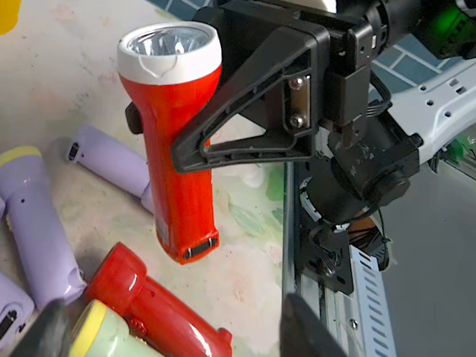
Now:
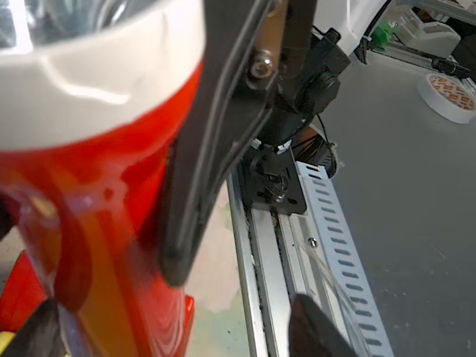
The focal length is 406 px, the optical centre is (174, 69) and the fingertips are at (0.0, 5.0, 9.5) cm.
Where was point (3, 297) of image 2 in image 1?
[97, 275]
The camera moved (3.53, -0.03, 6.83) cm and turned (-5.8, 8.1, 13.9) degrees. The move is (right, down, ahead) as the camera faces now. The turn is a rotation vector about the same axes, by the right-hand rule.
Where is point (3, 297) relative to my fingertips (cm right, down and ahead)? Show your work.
Match in image 1: (97, 275)
Lens distortion: small
With the camera's turn undone = (97, 275) rotated by (5.8, -8.1, -13.9) degrees = (88, 250)
Parallax in x = 88 - 3 = 85 px
Pixels from centre = 88 - 174 = -86 px
Depth = (focal length × move right - pixels from centre × move ahead) / parallax = (406 × 3.53 - (-86) × 6.83) / 85 = (1433.18 - (-587.38)) / 85 = 2020.56 / 85 = 23.8 cm
Right of the camera ≈ -10.0 cm
Down from the camera ≈ 12.4 cm
From the fingertips = (right, down, depth) - fingertips = (-10.0, 12.4, 23.8) - (0.0, 5.0, 9.5) = (-10.0, 7.4, 14.3) cm
Would the fingertips close on that exact spot? no
